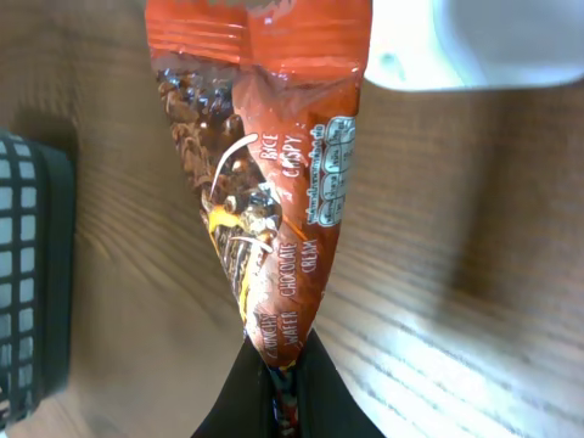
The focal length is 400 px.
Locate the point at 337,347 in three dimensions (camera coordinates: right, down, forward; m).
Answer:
(0.028, 0.078, 0.242)

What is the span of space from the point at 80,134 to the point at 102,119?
2.12 inches

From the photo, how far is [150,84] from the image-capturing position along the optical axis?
0.34 meters

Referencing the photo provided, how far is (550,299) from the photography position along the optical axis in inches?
6.88

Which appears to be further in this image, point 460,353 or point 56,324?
point 56,324

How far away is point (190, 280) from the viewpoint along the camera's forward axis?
12.83 inches

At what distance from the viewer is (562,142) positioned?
0.17 metres

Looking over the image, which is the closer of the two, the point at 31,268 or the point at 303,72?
the point at 303,72

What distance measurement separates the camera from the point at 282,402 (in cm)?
7.5

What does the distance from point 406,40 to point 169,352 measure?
0.32 m

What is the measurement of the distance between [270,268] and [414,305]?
16.3 centimetres

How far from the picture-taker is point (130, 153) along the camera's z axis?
370 millimetres

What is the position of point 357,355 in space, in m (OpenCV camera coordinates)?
(0.038, 0.081, 0.234)

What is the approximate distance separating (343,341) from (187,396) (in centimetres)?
17.8

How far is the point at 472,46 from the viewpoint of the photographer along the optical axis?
165 millimetres

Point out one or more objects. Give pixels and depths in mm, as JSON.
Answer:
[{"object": "white scanner", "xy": [486, 44], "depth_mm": 166}, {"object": "orange-red chocolate wafer bar", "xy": [267, 183], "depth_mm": 68}]

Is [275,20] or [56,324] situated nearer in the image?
[275,20]

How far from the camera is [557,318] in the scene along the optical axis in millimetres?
173
